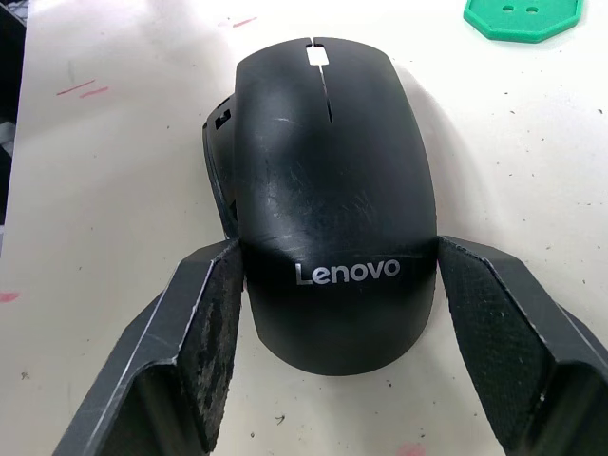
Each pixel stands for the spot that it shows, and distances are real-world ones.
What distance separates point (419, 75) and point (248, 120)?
0.082m

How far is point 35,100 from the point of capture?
0.692 ft

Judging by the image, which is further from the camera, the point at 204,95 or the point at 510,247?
the point at 204,95

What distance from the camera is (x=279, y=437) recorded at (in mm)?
106

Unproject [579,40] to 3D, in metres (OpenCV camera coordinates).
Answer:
(0.114, -0.075, 0.151)

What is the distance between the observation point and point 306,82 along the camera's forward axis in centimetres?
11.9

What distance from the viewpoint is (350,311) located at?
95mm

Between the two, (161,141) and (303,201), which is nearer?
(303,201)

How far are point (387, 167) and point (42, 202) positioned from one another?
15.9cm

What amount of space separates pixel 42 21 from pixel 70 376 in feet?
0.819

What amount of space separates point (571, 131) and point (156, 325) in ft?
0.483

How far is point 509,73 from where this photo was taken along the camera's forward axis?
0.150 metres

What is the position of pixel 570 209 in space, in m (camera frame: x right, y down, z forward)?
(0.086, -0.005, 0.118)

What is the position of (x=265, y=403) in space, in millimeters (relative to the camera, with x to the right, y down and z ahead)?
(-11, 53, 110)

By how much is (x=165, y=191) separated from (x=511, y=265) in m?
0.132

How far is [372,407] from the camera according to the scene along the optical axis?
0.103 meters

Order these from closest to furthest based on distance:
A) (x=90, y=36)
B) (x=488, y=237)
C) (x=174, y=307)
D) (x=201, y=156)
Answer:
(x=174, y=307) → (x=488, y=237) → (x=201, y=156) → (x=90, y=36)

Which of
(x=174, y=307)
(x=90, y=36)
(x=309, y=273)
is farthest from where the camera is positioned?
(x=90, y=36)

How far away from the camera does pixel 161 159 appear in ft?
0.548

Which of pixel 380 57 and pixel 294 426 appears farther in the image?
pixel 380 57

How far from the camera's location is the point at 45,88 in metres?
0.214

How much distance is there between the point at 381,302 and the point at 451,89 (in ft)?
0.332

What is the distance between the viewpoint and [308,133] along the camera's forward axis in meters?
0.109
